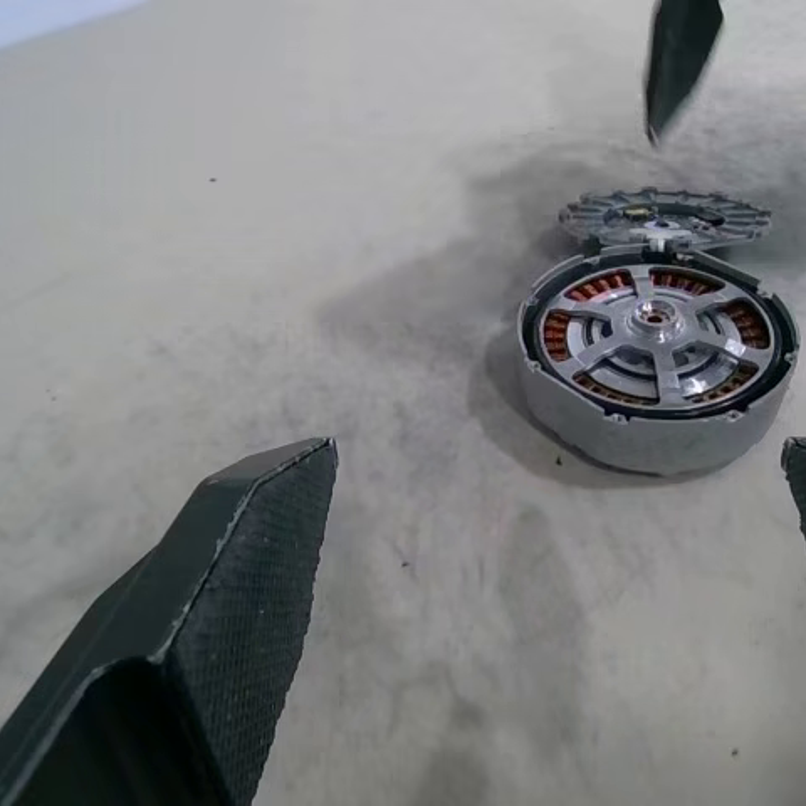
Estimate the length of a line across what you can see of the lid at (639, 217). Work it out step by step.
Real size: about 9.1 cm
Endpoints: (559, 214), (769, 223)
Size in pixels = sqrt((769 - 559)^2 + (223 - 214)^2) = 210 px
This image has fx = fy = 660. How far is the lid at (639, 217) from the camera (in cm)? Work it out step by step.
Distance from the camera = focal length * real size / size in pixels = 660 * 9.1 / 210 = 28.6 cm
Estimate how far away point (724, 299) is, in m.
0.226
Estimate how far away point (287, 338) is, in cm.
26.4
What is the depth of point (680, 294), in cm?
23.1
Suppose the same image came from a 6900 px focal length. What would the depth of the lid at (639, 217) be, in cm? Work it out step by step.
Distance from the camera = focal length * real size / size in pixels = 6900 * 9.1 / 210 = 299.0 cm
